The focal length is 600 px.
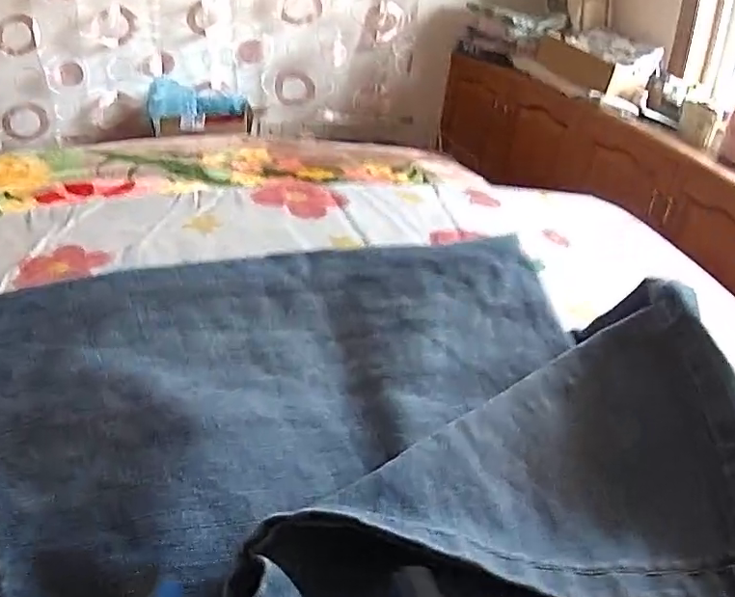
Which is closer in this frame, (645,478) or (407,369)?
(645,478)

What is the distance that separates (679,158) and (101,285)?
5.023 feet

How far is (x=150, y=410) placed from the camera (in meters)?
0.167

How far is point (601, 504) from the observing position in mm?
168

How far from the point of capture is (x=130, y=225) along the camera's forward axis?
343 millimetres

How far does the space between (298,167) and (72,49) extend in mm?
971

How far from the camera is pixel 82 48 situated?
5.291 ft

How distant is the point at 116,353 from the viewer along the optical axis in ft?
0.589

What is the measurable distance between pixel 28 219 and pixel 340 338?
0.247m

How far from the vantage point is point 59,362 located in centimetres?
17.1

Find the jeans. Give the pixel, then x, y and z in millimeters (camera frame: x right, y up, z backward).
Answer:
[299, 468], at (-20, -49, -167)

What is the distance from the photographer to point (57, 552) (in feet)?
0.432

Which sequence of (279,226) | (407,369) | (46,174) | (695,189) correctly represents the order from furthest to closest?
(695,189)
(46,174)
(279,226)
(407,369)

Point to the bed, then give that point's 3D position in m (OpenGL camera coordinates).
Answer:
(203, 227), at (-0.098, 0.046, -0.352)

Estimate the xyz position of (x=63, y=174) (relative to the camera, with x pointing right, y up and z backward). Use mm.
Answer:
(-592, 278, -1068)

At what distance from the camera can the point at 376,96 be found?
2080 mm

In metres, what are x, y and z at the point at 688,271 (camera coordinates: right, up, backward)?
(0.286, 0.038, -0.476)

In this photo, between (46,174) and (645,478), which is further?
(46,174)

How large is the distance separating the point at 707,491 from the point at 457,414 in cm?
9.4
